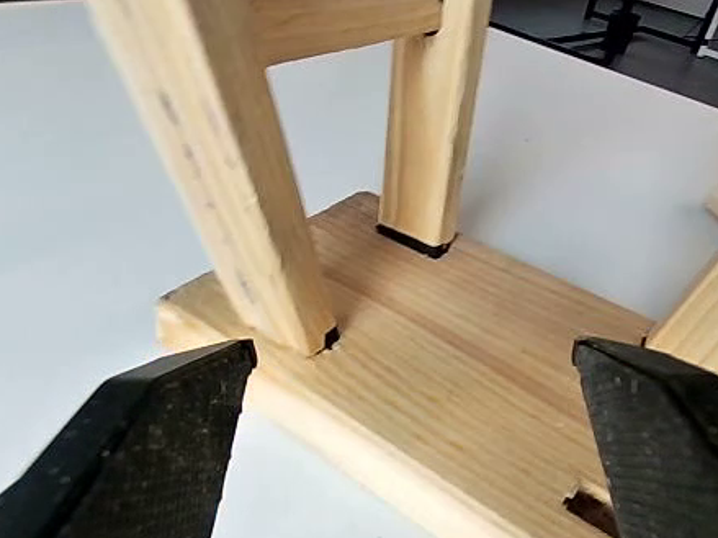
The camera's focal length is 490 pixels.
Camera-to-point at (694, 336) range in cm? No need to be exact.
18cm, roughly.

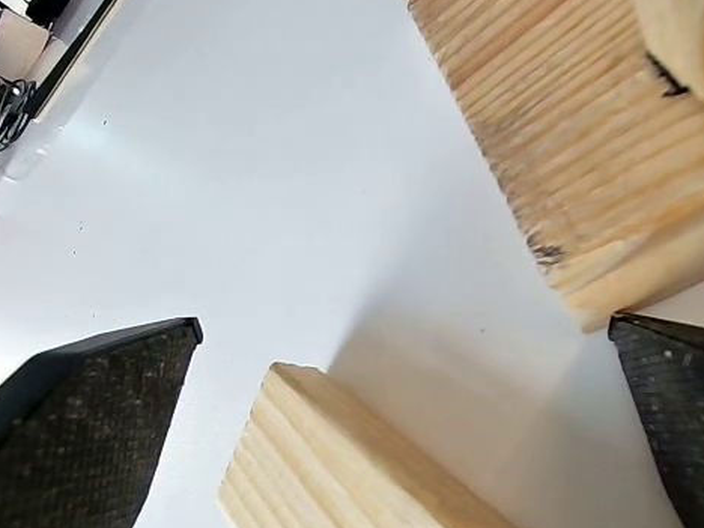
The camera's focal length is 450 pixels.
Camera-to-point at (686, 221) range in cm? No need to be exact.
7cm, roughly.

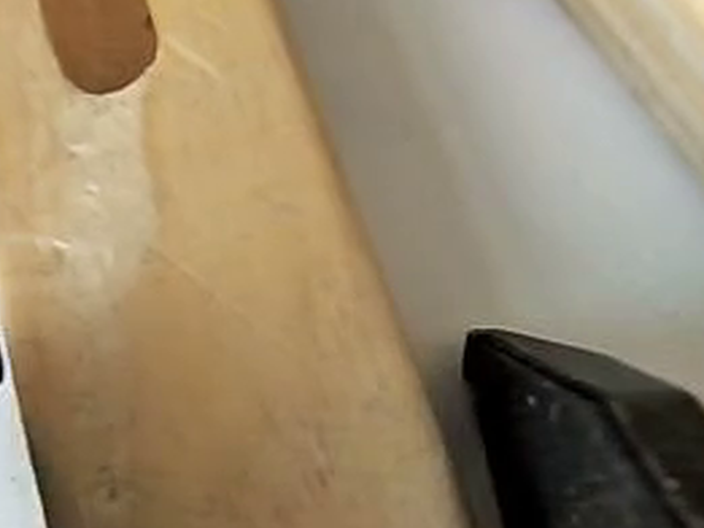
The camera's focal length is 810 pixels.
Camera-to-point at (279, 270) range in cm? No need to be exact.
8cm, roughly.

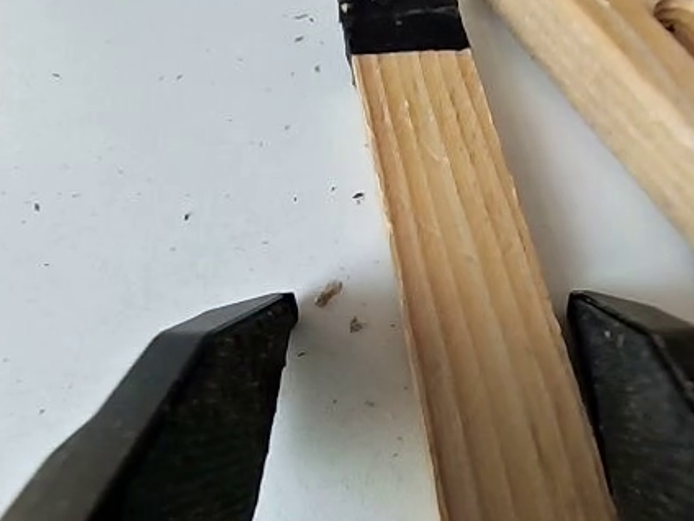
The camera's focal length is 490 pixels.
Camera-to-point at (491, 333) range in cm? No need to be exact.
9cm, roughly.

